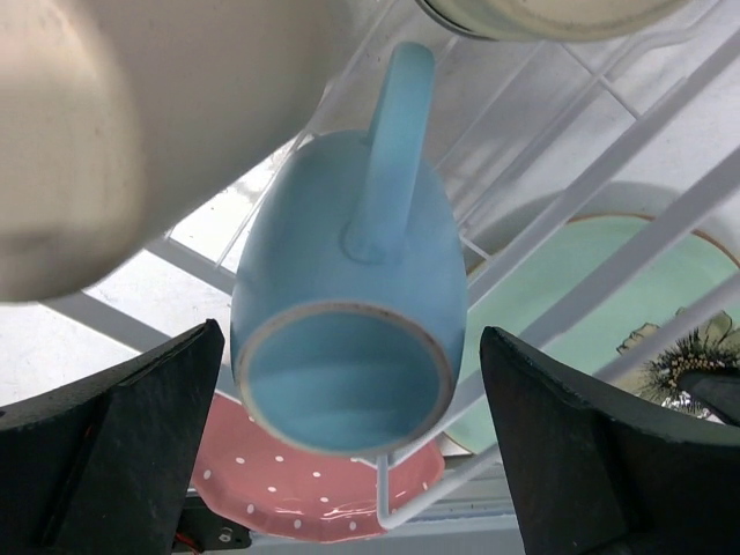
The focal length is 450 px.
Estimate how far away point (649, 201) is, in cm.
24.5
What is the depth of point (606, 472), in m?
0.071
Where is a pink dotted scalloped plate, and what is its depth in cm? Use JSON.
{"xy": [263, 485], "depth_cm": 36.6}
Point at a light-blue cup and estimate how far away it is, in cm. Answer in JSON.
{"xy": [350, 303], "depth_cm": 10.4}
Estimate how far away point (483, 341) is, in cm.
14.9
